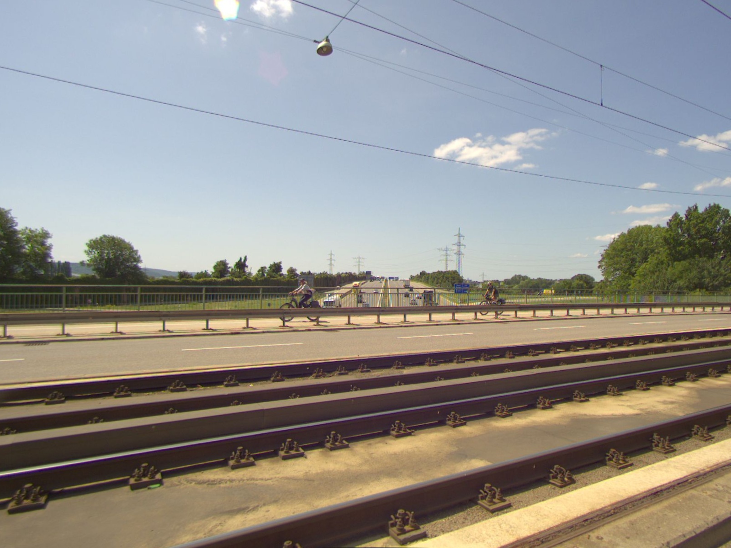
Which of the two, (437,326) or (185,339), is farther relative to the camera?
(437,326)

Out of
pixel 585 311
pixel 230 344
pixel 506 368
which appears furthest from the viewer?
pixel 585 311

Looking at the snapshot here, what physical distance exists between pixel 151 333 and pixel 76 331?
82.0 inches

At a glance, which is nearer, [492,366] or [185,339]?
[492,366]

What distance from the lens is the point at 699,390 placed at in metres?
6.19

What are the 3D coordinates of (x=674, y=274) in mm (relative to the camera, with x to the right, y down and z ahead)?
(32446, 27, 46567)

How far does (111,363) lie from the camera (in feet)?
27.9

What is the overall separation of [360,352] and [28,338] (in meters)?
9.48

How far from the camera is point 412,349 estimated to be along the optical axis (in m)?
9.42

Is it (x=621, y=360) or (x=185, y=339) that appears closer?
(x=621, y=360)

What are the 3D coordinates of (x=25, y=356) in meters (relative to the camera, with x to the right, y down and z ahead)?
(-7.01, 1.63, 9.42)

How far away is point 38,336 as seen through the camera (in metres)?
12.5

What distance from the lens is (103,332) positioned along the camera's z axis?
13350 millimetres

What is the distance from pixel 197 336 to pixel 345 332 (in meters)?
4.39

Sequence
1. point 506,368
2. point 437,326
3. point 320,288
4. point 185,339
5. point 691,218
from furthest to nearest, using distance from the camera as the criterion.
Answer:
1. point 691,218
2. point 320,288
3. point 437,326
4. point 185,339
5. point 506,368

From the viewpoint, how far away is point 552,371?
6.74m

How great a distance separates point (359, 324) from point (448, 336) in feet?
15.8

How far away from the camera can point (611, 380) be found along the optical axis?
6342 mm

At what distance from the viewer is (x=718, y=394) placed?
234 inches

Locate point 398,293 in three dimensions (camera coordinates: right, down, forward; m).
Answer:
(1.67, 0.97, 23.03)

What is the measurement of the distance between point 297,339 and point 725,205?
54.5 meters

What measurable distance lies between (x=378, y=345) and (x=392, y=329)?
387 centimetres

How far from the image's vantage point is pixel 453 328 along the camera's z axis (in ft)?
50.6
